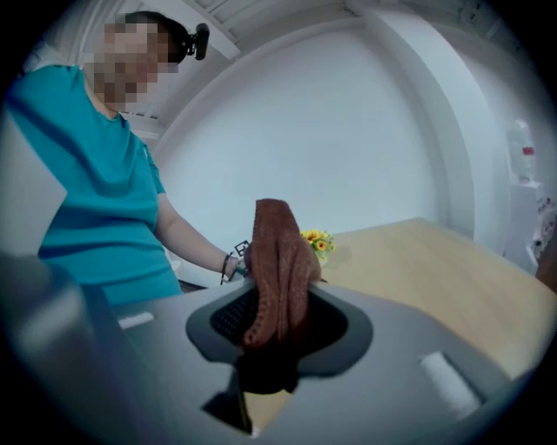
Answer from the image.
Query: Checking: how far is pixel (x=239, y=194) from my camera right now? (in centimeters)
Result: 119 cm
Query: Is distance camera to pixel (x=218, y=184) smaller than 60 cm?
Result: no
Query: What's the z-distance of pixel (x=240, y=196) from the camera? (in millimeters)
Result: 1196 mm
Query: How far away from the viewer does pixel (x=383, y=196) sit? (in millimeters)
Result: 770 mm
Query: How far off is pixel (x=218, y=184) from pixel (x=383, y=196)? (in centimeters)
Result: 145 cm
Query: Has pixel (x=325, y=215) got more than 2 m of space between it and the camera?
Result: no
